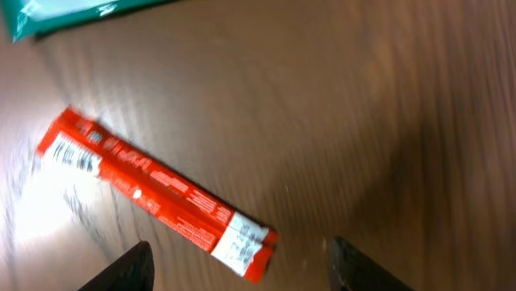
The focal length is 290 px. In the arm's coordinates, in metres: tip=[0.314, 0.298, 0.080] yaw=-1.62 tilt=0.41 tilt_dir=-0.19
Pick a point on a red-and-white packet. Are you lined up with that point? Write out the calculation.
Red-and-white packet: at (80, 145)
Going straight down, the gripper lands at: (226, 211)
Offset right in the picture ≈ -0.090 m
Offset up in the picture ≈ 0.041 m
Picture right, in the arm's axes = (cos(yaw), sin(yaw)) = (cos(-1.62), sin(-1.62)) = (-0.049, -0.999)
Picture up, in the arm's axes = (-sin(yaw), cos(yaw)) = (0.999, -0.049)
Move = offset right × picture right + offset up × picture up = -0.090 × (-0.049, -0.999) + 0.041 × (0.999, -0.049) = (0.045, 0.088) m
New position = tip + move = (0.314, 0.298) + (0.045, 0.088) = (0.359, 0.386) m
Distance to move = √(0.045² + 0.088²) = 0.099 m
Lined up (within 0.02 m)? 0.099 ≥ 0.02, so no
